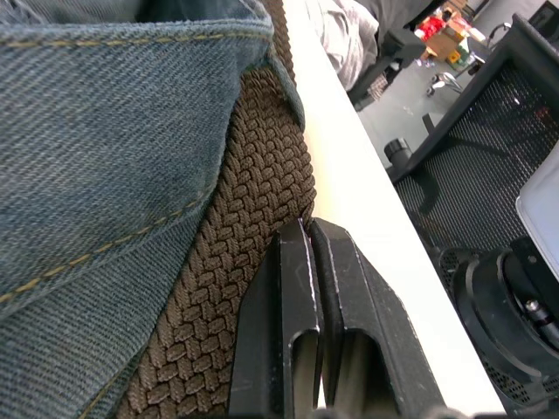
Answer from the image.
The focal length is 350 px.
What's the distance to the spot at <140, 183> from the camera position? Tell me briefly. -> The spot at <140, 183> sits about 7.4cm away.
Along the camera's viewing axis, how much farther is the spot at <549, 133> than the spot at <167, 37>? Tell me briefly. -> 30.8cm, approximately.
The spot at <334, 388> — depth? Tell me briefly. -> 6.5cm, roughly.
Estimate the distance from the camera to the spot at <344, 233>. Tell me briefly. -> Somewhere near 8.0cm.
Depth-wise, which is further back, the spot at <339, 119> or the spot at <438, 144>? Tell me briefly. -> The spot at <438, 144>, by depth.
